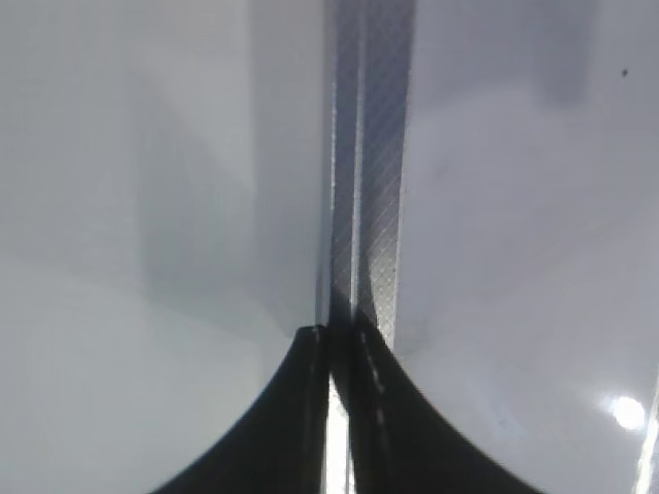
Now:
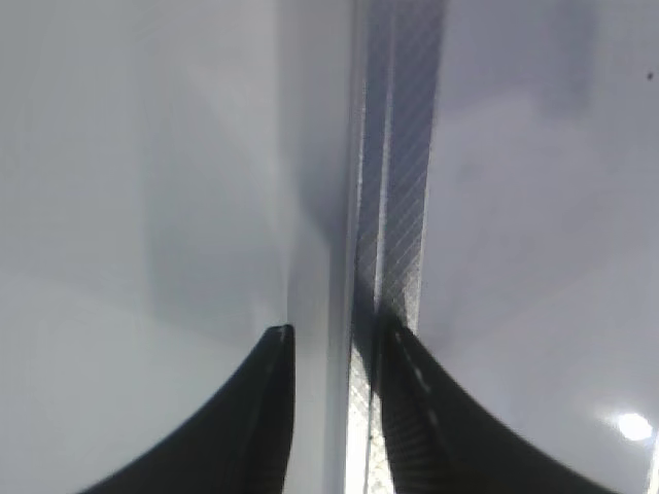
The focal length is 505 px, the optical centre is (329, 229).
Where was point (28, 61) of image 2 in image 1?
[6, 46]
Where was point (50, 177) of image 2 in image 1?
[31, 166]
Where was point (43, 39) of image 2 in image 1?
[21, 23]
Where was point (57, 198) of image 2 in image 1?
[38, 188]
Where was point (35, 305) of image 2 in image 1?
[19, 297]
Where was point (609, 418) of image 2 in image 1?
[602, 407]
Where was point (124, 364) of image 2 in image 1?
[111, 357]
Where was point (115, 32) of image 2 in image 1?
[95, 15]
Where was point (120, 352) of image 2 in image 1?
[107, 345]
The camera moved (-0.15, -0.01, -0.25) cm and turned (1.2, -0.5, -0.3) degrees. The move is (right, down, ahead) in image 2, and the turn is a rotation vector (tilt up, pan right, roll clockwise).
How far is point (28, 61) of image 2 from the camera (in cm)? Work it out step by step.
Same point in image 1: (6, 46)
Lens distortion: small
Corrected for the turn = (6, 46) rotated by (-1.2, 0.5, 0.3) degrees = (15, 57)
Parallax in x = 15 - 28 = -13 px
Pixels from centre = 15 - 329 = -314 px
Depth = (focal length · move right - pixels from centre · move ahead) / parallax = (505 · (-0.15) - (-314) · (-0.25)) / (-13) = (-75.75 - 78.5) / (-13) = -154.25 / (-13) = 11.9 cm
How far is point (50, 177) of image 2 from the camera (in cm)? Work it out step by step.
Same point in image 1: (31, 166)
Lens distortion: small
Corrected for the turn = (31, 166) rotated by (-1.2, 0.5, 0.3) degrees = (38, 175)
Parallax in x = 38 - 50 = -12 px
Pixels from centre = 38 - 329 = -291 px
Depth = (focal length · move right - pixels from centre · move ahead) / parallax = (505 · (-0.15) - (-291) · (-0.25)) / (-12) = (-75.75 - 72.75) / (-12) = -148.5 / (-12) = 12.4 cm
